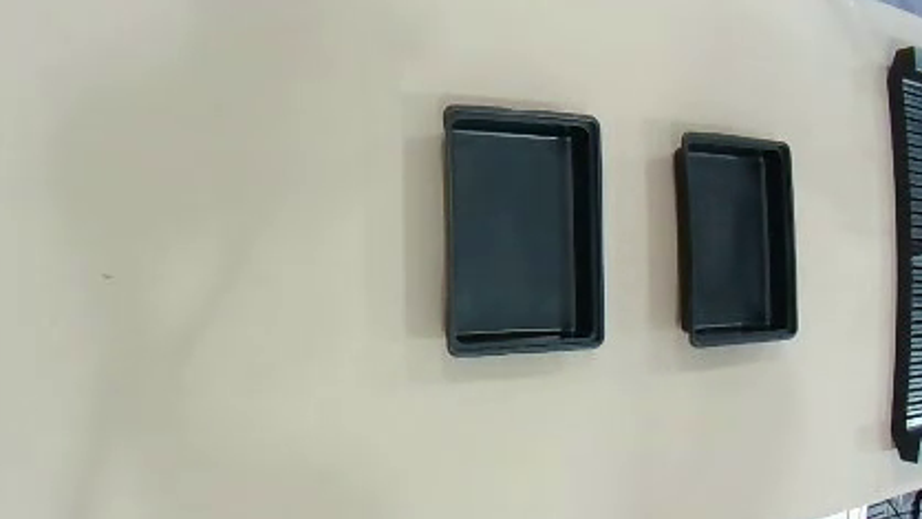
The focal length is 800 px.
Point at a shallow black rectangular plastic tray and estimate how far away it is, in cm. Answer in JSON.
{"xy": [523, 171], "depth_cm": 63.3}
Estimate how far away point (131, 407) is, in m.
0.554
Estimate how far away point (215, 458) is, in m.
0.575
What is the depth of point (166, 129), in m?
0.546
